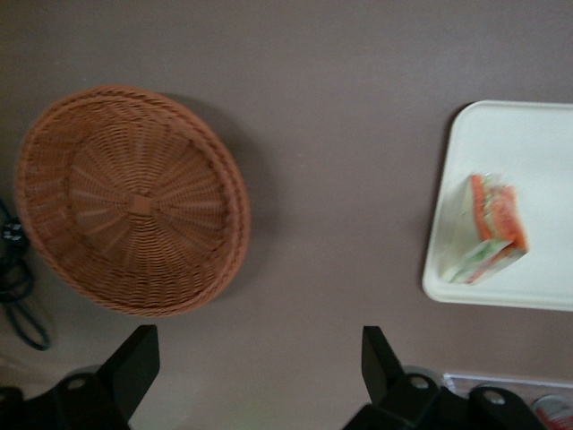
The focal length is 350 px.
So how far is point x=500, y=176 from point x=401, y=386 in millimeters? 409
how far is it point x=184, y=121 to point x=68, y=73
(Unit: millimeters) 174
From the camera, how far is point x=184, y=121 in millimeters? 389
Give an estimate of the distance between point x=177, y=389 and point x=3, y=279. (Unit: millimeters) 318
